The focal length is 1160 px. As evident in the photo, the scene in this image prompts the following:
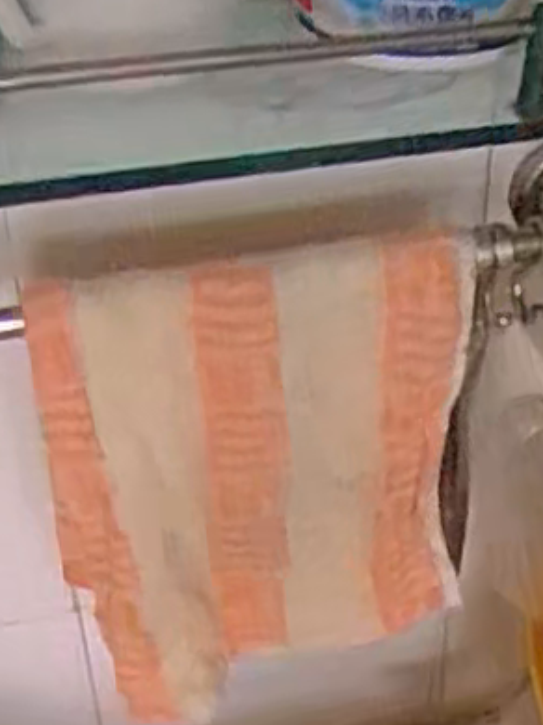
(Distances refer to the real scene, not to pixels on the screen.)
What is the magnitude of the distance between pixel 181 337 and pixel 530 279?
135 millimetres

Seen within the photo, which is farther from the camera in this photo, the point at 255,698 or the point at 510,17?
the point at 255,698

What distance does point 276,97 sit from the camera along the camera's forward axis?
35.4 centimetres

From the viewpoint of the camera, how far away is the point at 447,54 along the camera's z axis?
35.7cm

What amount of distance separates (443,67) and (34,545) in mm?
293

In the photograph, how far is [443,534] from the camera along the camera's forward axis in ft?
1.597

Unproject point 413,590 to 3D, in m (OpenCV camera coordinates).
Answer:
(0.062, 0.099, 0.500)

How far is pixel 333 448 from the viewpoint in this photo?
1.455 feet

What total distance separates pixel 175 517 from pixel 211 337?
8.1 centimetres

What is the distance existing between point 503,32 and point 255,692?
0.397 meters

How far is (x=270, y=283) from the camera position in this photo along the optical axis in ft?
1.283

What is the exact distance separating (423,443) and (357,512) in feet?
0.137

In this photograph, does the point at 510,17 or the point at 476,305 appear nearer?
the point at 510,17

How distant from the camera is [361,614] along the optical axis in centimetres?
50.5

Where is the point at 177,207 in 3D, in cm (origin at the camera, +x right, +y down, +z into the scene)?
(-3.8, -6.2, 47.1)

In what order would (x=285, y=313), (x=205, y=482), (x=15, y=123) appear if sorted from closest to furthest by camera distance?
(x=15, y=123) → (x=285, y=313) → (x=205, y=482)

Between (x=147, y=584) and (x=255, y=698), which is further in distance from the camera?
(x=255, y=698)

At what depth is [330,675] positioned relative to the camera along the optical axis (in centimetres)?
63.4

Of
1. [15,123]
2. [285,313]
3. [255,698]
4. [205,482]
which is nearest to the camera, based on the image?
[15,123]

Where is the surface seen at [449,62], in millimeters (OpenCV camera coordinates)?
(55, -93, 359)

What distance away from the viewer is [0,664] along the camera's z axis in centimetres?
57.6

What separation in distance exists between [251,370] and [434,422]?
0.079m

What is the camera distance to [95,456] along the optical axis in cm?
41.8
